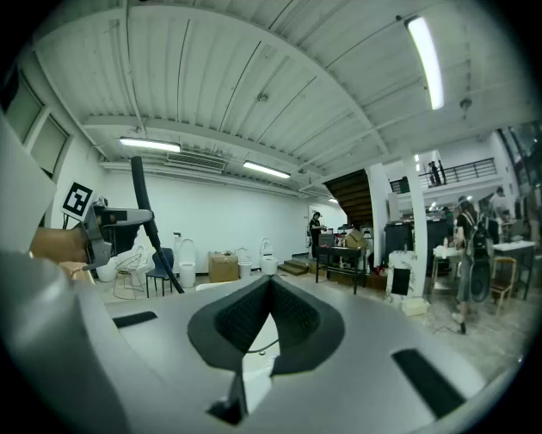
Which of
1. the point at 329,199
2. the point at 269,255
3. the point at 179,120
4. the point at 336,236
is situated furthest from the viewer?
the point at 329,199

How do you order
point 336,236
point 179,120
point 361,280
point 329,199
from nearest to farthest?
point 179,120, point 361,280, point 336,236, point 329,199

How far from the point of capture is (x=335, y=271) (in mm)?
2469

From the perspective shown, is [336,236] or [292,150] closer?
[292,150]

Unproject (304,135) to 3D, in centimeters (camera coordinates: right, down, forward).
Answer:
(60.4, -144.2, 203.6)

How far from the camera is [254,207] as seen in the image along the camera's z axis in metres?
3.911

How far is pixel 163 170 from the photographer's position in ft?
7.666

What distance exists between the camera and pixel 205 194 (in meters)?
3.195

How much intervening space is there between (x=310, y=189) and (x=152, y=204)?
4.605m

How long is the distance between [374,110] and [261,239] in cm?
391.8

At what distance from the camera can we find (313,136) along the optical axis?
6.673ft

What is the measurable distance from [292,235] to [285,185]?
5.872ft

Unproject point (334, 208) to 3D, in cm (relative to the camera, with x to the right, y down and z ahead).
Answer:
(322.4, -41.0, 622.6)

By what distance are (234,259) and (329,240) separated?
2391mm

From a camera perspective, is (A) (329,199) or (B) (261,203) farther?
(A) (329,199)

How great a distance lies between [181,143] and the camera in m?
2.081

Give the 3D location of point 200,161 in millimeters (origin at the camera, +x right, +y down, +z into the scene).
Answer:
(-1529, -1206, 2494)

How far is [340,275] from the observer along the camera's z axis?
2673 millimetres

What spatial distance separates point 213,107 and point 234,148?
1030mm

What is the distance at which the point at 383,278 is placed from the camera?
187.5 cm

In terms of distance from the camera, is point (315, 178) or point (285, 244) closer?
point (315, 178)

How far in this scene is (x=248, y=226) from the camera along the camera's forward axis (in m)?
3.745

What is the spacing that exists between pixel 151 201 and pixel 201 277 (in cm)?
224.2
